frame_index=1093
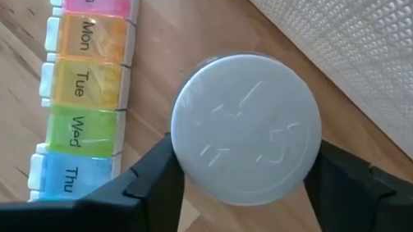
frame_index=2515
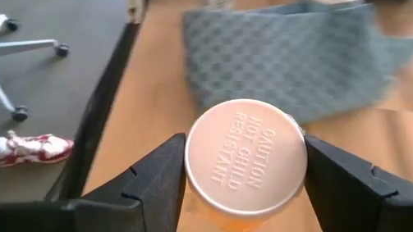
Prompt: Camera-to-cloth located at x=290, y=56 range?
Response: Estimated at 0.292 meters.

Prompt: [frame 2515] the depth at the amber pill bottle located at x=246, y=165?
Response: 0.092 meters from the camera.

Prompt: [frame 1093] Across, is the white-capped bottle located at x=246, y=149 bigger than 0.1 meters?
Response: nope

